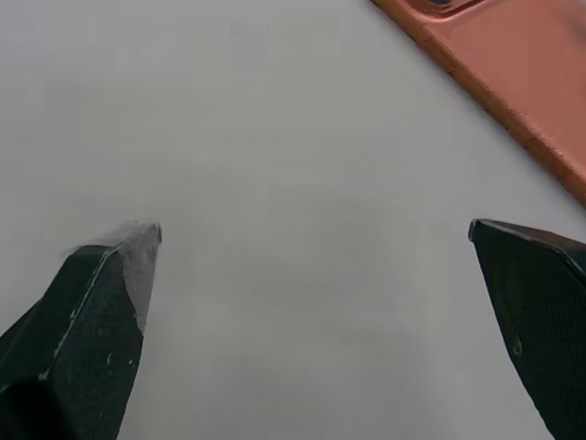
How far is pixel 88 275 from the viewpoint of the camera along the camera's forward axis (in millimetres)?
67

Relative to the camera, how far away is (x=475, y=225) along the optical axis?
103mm

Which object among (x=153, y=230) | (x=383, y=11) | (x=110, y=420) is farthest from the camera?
(x=383, y=11)

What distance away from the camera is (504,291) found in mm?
89

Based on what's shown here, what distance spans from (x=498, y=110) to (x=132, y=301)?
148 mm

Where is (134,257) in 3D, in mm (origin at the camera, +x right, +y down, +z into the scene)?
(-30, 7, 84)

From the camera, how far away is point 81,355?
61mm

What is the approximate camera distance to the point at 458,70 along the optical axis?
6.96 inches

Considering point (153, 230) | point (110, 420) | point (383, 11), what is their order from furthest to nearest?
point (383, 11) > point (153, 230) > point (110, 420)

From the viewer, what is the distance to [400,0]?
18.3 centimetres

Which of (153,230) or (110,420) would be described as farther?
(153,230)

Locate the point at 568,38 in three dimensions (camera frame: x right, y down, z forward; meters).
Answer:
(0.110, -0.073, 0.185)

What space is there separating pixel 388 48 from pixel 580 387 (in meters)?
0.145

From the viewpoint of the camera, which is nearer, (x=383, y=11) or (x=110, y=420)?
(x=110, y=420)

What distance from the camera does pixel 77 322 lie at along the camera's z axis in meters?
0.061

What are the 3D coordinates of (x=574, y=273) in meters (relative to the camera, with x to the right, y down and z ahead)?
(0.042, 0.008, 0.070)

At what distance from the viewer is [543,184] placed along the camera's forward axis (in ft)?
0.518

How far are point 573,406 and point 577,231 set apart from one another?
99 mm

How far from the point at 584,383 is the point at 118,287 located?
7.2 centimetres

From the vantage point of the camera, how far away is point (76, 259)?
0.071 metres

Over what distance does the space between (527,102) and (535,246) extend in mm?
109
